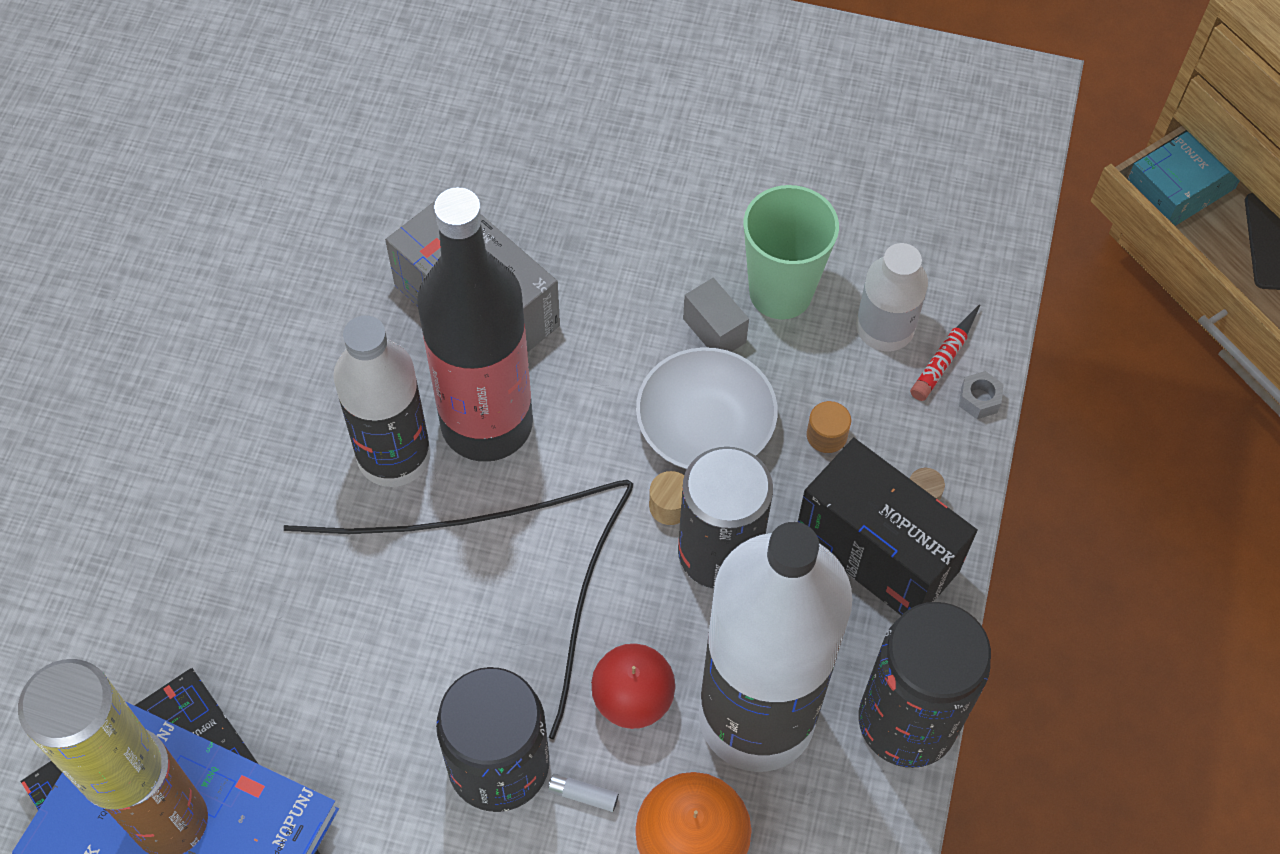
> Camera-to-spot at pixel [999, 550] range?
Around 223 cm.
> what depth is the box near [885, 528] at
Around 130 cm.
> From the camera, how far is the cylinder near [666, 497]?
Around 137 cm.
> Is the separation between the bottle near [381, 405] and the camera under 55 cm? Reply YES or NO.
NO.
> For this image, is the camera closer to the spot at pixel [272, 2] or not, when compared with the spot at pixel [70, 637]? Reply YES or NO.
NO.
> closest to cam between the spot at pixel [929, 714] and the spot at pixel [940, 371]?
The spot at pixel [929, 714].
> The spot at pixel [1039, 556] closer than the spot at pixel [675, 314]? Reply YES or NO.
NO.
